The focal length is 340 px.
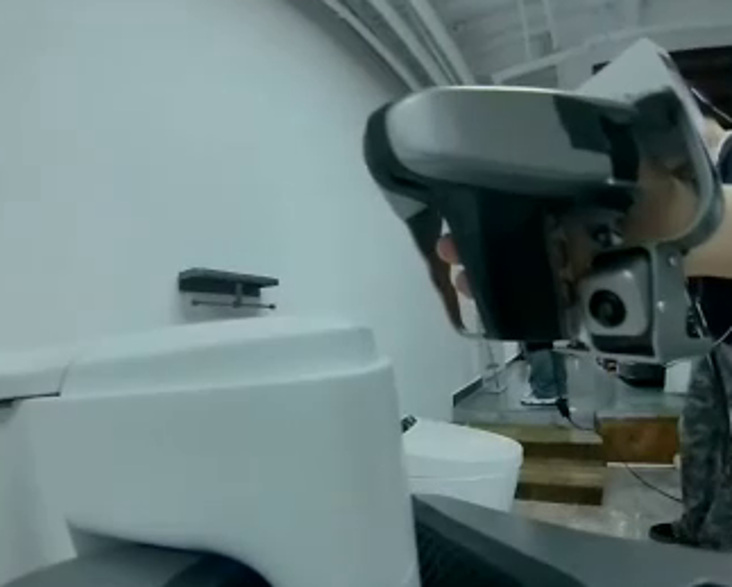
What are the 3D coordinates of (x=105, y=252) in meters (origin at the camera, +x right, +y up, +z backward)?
(-0.568, 0.105, -0.651)

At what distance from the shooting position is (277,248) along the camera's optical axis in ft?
3.589

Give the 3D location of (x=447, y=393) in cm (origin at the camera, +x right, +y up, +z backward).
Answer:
(53.4, -64.2, -211.7)

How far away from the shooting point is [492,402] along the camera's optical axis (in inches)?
89.78

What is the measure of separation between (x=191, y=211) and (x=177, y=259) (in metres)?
0.141

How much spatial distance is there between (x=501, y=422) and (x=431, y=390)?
0.481 meters

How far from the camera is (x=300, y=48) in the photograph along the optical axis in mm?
1347

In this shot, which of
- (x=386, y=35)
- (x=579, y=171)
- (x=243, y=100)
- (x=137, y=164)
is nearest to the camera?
(x=579, y=171)

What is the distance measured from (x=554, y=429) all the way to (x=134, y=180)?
2.145m

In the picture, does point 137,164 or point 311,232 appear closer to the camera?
point 137,164

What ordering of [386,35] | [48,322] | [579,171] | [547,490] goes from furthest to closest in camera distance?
[386,35] → [547,490] → [48,322] → [579,171]

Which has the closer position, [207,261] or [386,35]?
[207,261]

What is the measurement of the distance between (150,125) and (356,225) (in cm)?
90.6

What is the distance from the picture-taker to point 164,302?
0.752 metres

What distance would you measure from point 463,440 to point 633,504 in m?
0.968

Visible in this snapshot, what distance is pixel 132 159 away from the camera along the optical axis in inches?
28.67

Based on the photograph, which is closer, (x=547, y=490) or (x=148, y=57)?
(x=148, y=57)

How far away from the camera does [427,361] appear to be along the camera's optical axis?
191.6 centimetres

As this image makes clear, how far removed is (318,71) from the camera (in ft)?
4.697

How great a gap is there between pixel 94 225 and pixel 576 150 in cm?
86.1

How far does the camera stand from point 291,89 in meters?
1.265

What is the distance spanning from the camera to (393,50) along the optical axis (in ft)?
5.838

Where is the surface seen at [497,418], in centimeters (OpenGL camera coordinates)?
(82.9, -76.6, -196.0)
